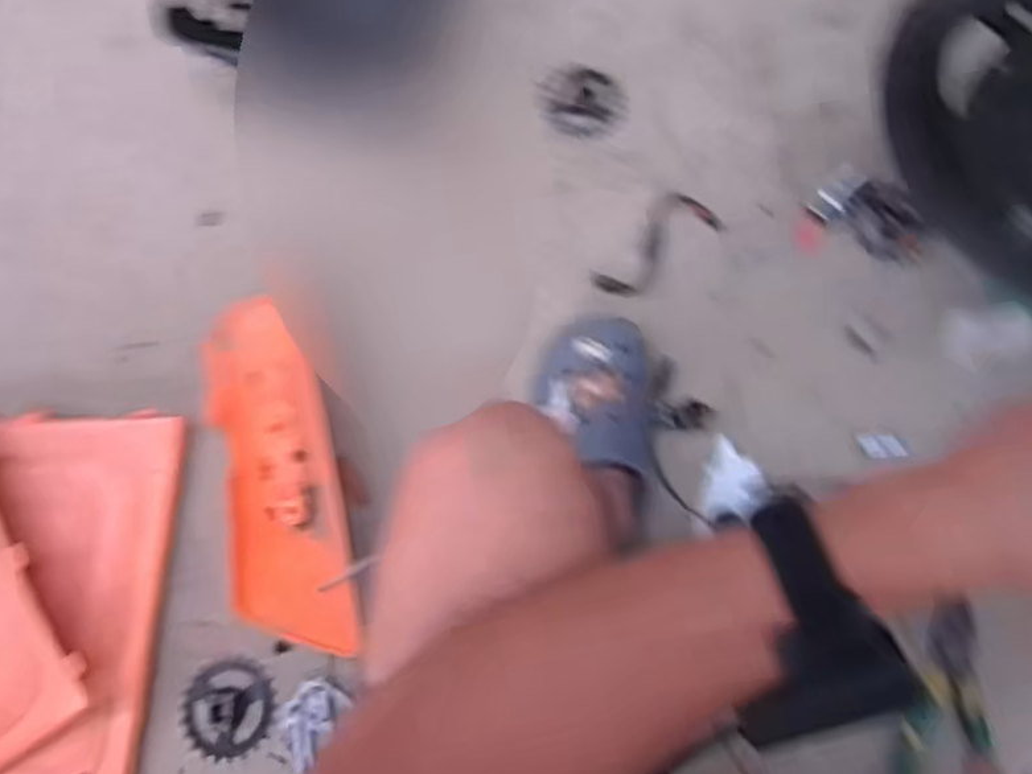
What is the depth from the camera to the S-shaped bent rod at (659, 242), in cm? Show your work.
Edges: (595, 290), (704, 203)
Actual size across the line of sight ≈ 14.5 cm
Apparent size = √((704 − 595)² + (290 − 203)²) = 139 px
Focal length ≈ 830 px
Depth = focal length × actual size / apparent size = 830 × 14.5 / 139 = 86.6 cm
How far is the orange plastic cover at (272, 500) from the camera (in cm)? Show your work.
Edges: (253, 296), (302, 648)
Actual size across the line of sight ≈ 34.0 cm
Apparent size = √((302 − 253)² + (648 − 296)²) = 355 px
Depth = focal length × actual size / apparent size = 830 × 34.0 / 355 = 79.5 cm
